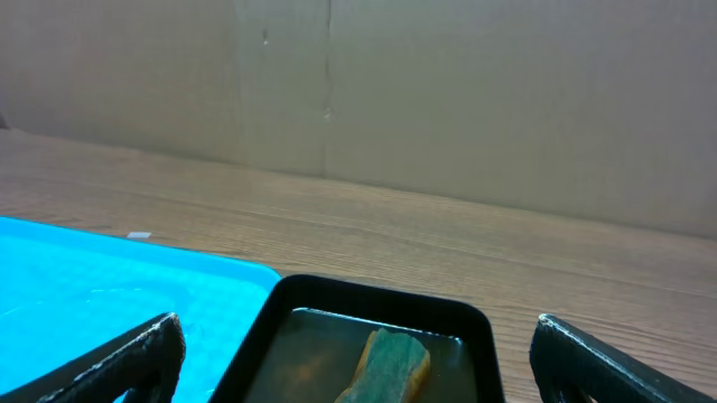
The black tray at pixel 295,362 — how much sideways and how much up or down to line up? Answer in a sentence. Move the gripper 0.050 meters to the left and 0.171 meters down.
How far must I push the gripper forward so the fingertips line up with the black tray at pixel 295,362? Tell me briefly. Still 0.141 meters.
